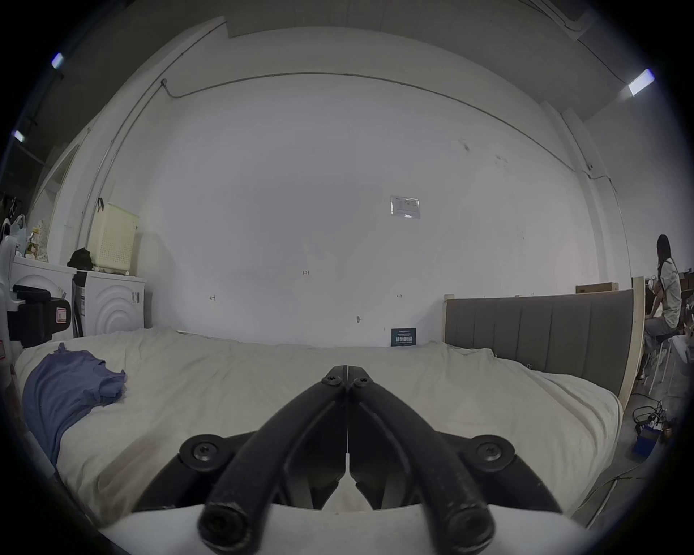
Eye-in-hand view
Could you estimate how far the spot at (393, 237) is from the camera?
1.36 m.
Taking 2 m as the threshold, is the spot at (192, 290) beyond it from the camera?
No.
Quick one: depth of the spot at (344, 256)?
1.31 m.
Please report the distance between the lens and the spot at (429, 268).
1.36 m.
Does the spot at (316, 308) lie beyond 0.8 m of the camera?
Yes.
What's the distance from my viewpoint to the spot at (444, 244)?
1.40 m.
